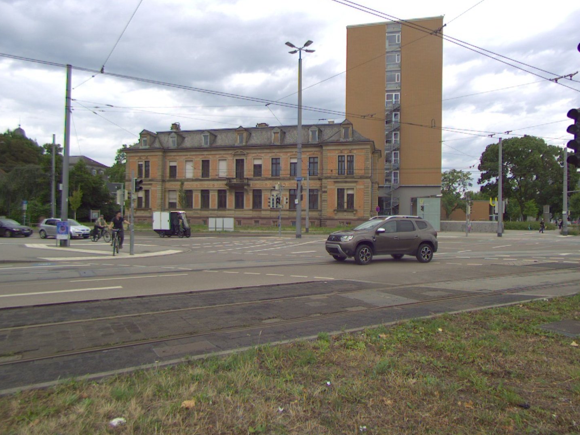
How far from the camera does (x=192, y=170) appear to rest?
5690cm

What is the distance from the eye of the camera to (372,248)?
14.0 m

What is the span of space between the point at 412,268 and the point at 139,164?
54170 mm

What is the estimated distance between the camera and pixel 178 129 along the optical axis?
199 feet

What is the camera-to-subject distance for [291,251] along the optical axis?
1707cm

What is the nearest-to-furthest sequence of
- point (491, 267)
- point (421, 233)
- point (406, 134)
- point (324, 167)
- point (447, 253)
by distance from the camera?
point (491, 267)
point (421, 233)
point (447, 253)
point (324, 167)
point (406, 134)

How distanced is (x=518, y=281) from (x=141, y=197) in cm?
5569

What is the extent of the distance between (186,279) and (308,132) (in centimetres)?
4566

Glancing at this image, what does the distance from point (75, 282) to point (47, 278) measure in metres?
1.13

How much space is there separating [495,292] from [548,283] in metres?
2.19

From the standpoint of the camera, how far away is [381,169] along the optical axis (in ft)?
253

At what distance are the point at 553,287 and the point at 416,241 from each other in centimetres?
617

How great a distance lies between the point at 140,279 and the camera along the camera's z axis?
9.15 metres

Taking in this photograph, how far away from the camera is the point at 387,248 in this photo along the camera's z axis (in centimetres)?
1429

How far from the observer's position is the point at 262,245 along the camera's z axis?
2038 centimetres

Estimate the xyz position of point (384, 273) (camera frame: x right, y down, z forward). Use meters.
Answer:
(2.45, 1.40, 10.33)

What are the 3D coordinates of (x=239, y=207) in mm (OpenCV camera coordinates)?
(-6995, -1333, 55338)

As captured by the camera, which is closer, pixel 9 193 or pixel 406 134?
pixel 9 193

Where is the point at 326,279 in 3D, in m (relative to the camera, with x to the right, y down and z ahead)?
(0.84, 1.37, 9.30)

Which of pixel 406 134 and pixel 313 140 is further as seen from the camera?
pixel 406 134

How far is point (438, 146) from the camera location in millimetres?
74723

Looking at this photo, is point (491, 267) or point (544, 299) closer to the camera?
point (544, 299)

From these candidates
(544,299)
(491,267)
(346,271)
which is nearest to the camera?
(544,299)
